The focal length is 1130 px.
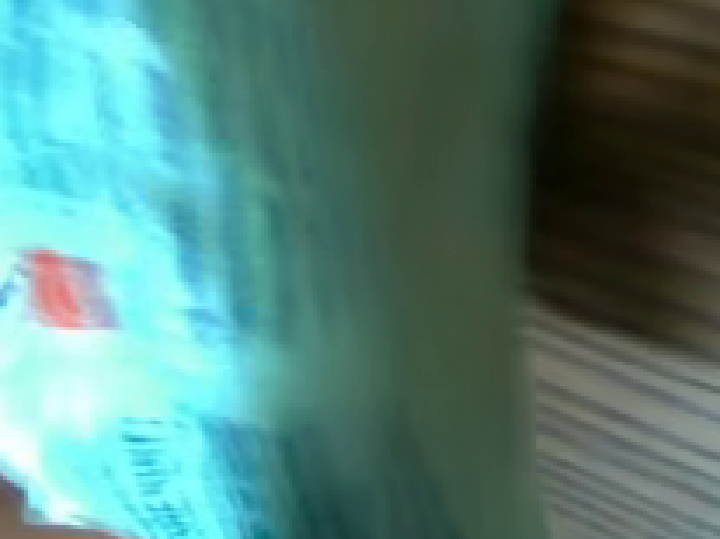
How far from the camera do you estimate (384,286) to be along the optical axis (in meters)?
0.08

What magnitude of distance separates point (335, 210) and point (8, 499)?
0.473ft

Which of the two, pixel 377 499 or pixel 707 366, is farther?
pixel 707 366

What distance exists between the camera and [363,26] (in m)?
0.07

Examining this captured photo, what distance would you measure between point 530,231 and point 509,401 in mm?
22

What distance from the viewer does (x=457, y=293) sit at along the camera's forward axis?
0.277 feet

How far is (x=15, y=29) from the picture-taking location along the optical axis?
73 millimetres

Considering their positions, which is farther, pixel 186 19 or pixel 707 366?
pixel 707 366

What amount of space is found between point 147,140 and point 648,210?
4.7 cm

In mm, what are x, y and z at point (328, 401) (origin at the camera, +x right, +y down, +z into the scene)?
(-2, 9, 78)

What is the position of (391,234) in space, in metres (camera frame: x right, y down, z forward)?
(0.002, -0.002, 0.078)

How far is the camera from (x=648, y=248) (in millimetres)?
100

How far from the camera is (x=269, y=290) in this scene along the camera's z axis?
7.4cm

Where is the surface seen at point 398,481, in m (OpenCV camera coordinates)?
(0.003, 0.015, 0.081)

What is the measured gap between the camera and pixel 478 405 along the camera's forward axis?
3.38 inches

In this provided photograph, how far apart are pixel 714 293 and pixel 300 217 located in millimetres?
43

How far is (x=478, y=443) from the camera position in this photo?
0.281 ft

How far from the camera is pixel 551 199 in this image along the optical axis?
104 millimetres

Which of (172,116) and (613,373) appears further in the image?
(613,373)
